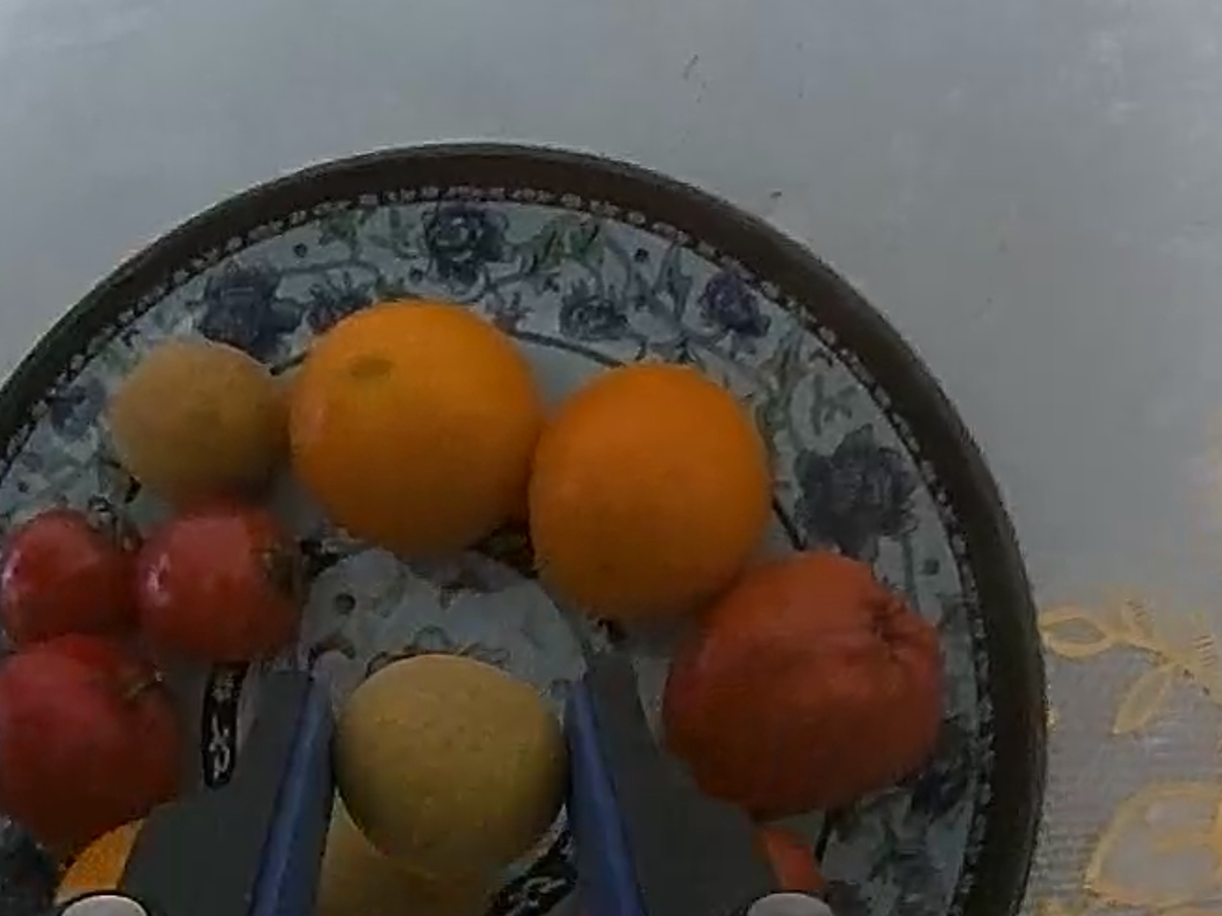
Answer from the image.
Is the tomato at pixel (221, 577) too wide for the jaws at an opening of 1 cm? Yes
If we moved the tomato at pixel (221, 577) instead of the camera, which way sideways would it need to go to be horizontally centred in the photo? Right
